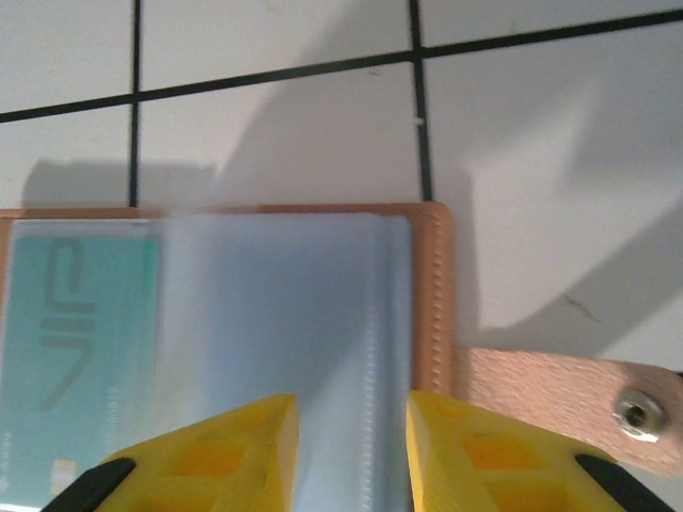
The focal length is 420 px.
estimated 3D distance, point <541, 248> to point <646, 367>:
40mm.
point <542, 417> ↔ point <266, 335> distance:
78mm.
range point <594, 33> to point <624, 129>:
30mm.
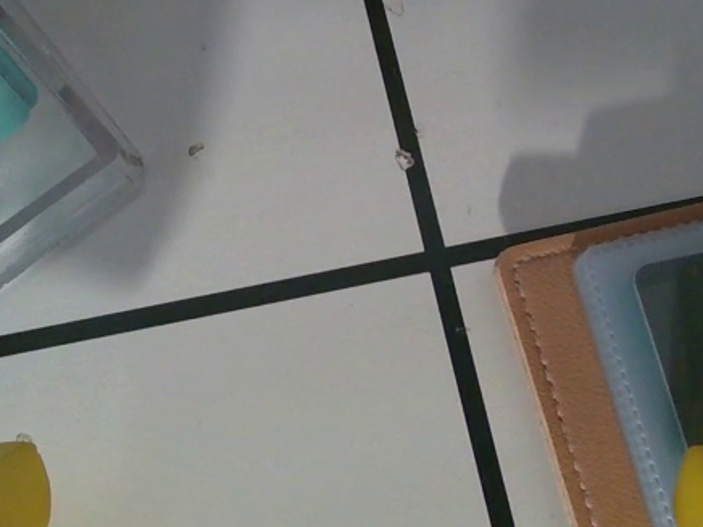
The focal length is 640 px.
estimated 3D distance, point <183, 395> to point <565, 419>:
67mm.
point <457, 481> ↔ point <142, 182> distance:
81mm.
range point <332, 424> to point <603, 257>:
56mm.
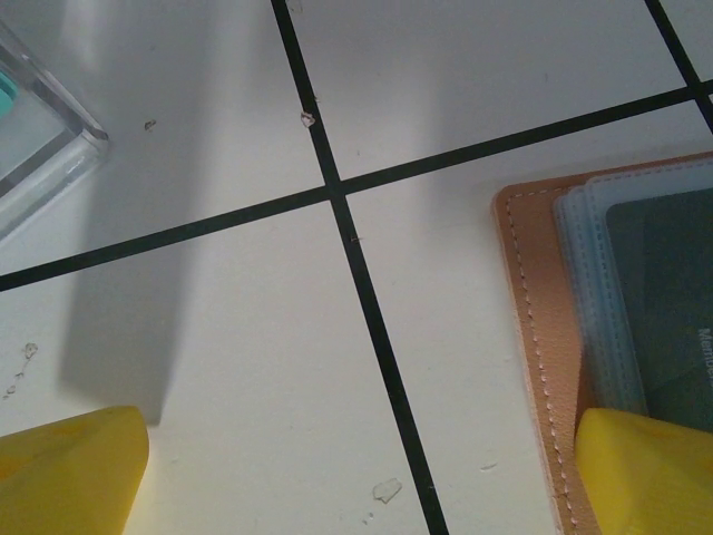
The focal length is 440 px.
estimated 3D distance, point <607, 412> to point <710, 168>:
63mm.
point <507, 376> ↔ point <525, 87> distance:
75mm.
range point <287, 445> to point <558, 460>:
59mm.
